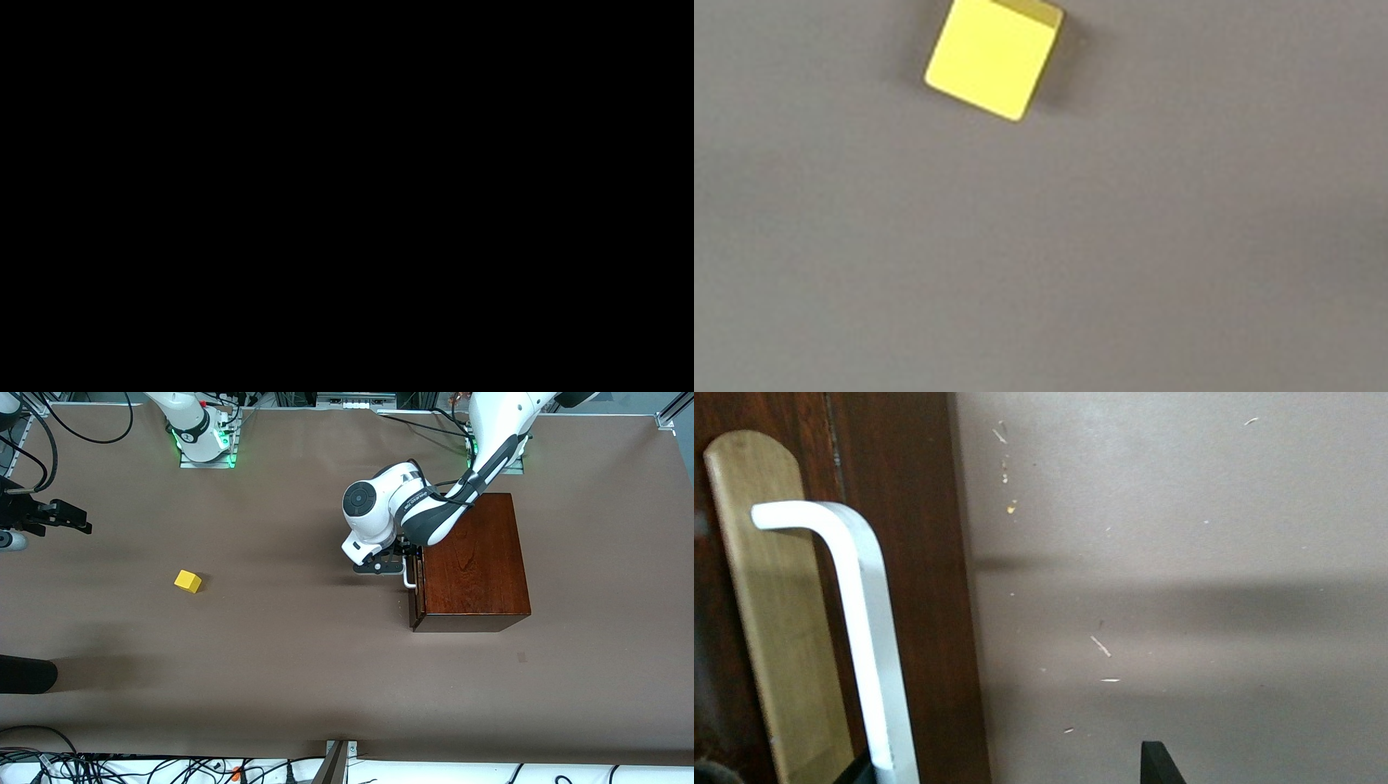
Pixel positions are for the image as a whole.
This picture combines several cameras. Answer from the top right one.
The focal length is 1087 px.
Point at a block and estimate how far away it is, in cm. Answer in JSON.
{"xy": [991, 46], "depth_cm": 51.1}
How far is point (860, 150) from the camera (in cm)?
57.9
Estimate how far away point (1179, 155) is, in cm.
57.4
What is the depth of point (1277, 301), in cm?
59.2
